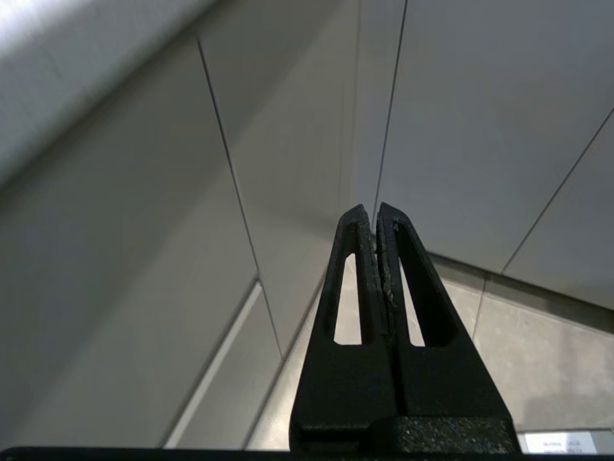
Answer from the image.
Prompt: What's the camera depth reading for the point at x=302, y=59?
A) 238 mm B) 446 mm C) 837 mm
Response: B

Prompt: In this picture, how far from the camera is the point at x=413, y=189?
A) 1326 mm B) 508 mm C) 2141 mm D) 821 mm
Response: D

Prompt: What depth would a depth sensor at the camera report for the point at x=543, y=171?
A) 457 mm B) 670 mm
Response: B

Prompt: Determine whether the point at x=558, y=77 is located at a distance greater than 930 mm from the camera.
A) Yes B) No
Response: B

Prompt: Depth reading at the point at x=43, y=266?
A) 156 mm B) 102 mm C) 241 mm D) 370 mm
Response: C

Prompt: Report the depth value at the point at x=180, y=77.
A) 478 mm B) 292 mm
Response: B

